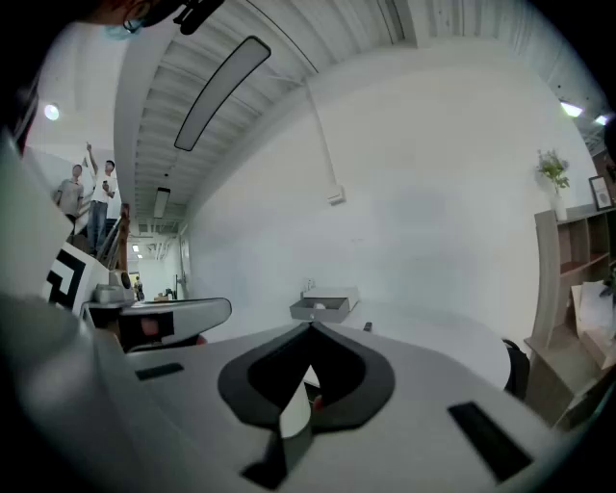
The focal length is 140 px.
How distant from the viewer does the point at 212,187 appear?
160.4 cm

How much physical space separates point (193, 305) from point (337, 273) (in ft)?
2.322

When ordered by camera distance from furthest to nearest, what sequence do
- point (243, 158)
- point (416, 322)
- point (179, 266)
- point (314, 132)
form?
point (179, 266) → point (243, 158) → point (314, 132) → point (416, 322)

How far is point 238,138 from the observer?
1316mm

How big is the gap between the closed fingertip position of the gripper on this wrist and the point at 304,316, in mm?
521

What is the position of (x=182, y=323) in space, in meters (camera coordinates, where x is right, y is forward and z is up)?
(-0.110, 0.093, -0.063)

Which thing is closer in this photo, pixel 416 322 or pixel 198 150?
pixel 416 322

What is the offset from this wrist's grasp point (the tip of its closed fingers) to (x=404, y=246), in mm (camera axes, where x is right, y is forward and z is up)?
(431, 480, 69)

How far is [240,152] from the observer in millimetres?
1269

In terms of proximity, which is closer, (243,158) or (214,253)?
(243,158)

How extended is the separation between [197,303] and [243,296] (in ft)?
4.201

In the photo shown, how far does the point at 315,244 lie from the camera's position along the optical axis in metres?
0.831

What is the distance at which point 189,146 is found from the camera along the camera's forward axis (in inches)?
37.51

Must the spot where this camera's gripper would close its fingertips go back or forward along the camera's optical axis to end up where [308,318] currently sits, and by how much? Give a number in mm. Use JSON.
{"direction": "forward", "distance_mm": 461}

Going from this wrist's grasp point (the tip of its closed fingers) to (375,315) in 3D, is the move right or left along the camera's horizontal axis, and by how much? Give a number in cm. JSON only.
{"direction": "right", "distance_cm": 26.3}

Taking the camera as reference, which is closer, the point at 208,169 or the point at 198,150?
the point at 198,150

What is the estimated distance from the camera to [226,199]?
4.503ft

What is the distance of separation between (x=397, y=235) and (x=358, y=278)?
0.926 ft

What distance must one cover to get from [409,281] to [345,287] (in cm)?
31.8

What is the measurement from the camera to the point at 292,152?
2.986ft

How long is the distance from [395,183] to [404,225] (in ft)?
0.678

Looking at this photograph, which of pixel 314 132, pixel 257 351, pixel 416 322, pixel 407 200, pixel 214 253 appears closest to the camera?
pixel 257 351

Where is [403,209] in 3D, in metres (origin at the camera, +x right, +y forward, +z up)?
(0.424, 0.581, 0.182)

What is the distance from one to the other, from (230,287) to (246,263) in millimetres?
423

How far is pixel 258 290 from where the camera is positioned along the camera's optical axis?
1116 millimetres

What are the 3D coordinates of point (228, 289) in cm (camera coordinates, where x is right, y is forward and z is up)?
(-85.7, 138.2, -41.8)

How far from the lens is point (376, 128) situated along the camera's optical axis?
1.996 feet
